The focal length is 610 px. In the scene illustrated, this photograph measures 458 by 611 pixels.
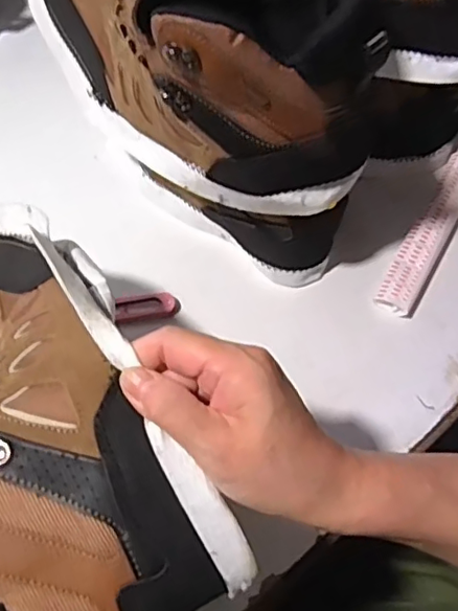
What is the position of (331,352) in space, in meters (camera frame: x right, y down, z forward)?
(0.080, 0.037, 0.468)

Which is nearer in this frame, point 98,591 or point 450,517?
point 98,591

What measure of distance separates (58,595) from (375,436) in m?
0.254

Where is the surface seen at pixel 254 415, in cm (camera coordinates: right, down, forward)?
(1.1, 4.8, 26.2)

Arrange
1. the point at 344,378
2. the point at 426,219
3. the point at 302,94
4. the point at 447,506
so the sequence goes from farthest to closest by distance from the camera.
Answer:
the point at 426,219, the point at 344,378, the point at 302,94, the point at 447,506

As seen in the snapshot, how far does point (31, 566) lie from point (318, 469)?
5.19 inches

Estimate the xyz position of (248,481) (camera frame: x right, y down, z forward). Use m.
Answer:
(0.009, 0.077, 0.263)

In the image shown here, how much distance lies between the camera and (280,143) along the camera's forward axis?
1.210 feet

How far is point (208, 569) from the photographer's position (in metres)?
0.272

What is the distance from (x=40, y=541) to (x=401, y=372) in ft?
0.969

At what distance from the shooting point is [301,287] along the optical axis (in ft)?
1.629

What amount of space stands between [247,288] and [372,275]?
0.104 m

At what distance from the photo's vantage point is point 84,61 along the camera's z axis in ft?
1.498

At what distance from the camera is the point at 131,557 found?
0.263m

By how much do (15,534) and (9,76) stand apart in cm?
48.5

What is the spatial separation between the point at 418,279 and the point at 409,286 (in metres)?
0.010

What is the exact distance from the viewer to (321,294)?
0.492 m

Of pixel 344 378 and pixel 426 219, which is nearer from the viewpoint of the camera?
pixel 344 378

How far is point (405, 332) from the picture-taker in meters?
0.478

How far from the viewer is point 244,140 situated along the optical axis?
0.373m

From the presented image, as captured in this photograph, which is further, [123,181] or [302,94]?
[123,181]

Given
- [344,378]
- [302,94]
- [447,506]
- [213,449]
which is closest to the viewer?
[213,449]

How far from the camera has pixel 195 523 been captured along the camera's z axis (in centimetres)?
27.1
